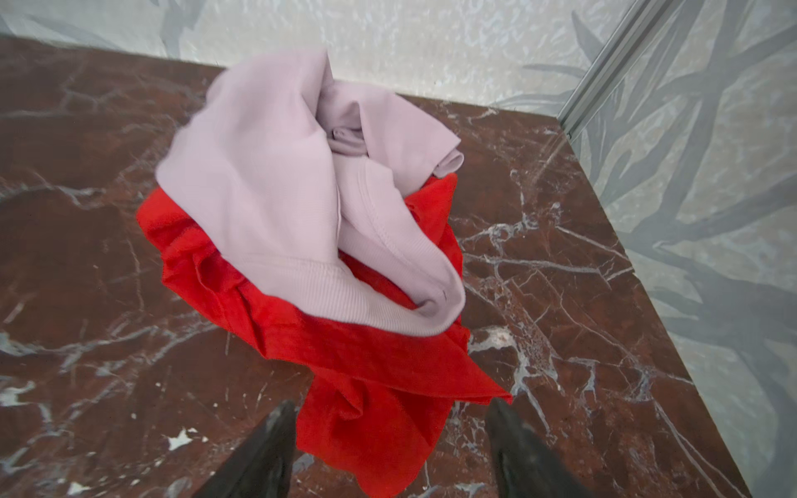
Estimate the distance from the fingertips to the pale lilac-pink cloth at 292,168.
Answer:
148 mm.
Estimate the distance from the fingertips to the red cloth at 388,382.
Answer:
82 mm.
